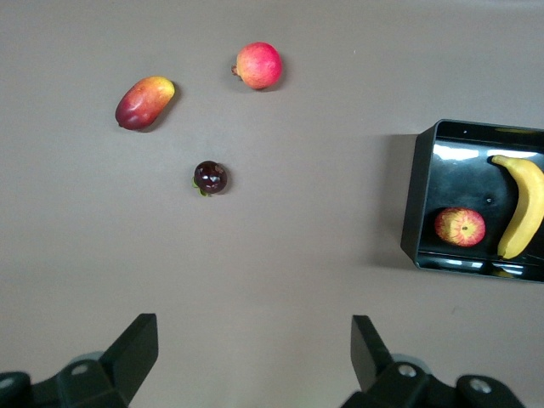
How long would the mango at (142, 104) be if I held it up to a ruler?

Tip to tip, the mango at (142, 104) measures about 117 millimeters.

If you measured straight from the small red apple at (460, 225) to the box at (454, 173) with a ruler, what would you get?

The small red apple at (460, 225) and the box at (454, 173) sit about 112 millimeters from each other.

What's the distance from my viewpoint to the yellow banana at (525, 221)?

Along the camera's viewing axis, the yellow banana at (525, 221) is 573 millimeters out.

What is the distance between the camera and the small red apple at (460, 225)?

The small red apple at (460, 225) has a depth from the camera of 557 millimeters.

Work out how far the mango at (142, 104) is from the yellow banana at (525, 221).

The segment joining the mango at (142, 104) and the yellow banana at (525, 221) has a length of 705 millimeters.

